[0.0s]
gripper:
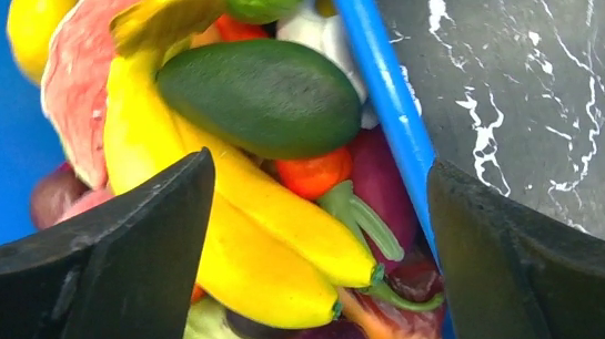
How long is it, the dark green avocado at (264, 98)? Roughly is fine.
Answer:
9 centimetres
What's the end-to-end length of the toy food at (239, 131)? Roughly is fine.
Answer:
9 centimetres
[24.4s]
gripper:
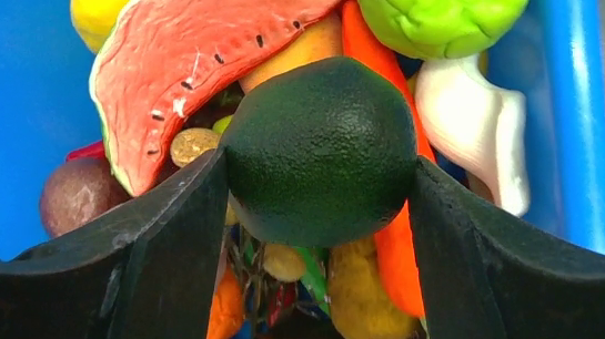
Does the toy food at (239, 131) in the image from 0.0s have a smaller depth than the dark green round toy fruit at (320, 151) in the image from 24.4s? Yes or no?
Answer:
no
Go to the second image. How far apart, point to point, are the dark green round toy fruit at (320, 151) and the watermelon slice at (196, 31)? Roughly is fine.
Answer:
13 centimetres
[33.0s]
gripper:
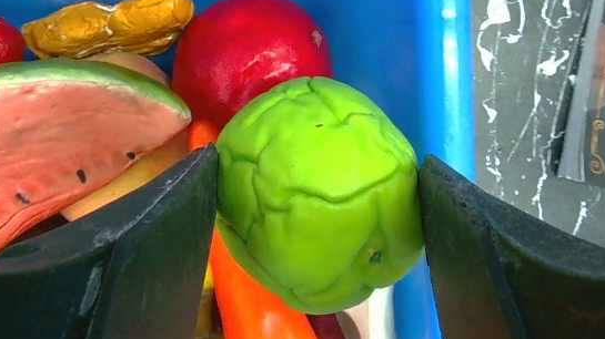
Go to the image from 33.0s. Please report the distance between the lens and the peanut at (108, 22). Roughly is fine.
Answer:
20 centimetres
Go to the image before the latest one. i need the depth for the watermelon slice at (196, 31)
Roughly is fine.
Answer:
22 centimetres
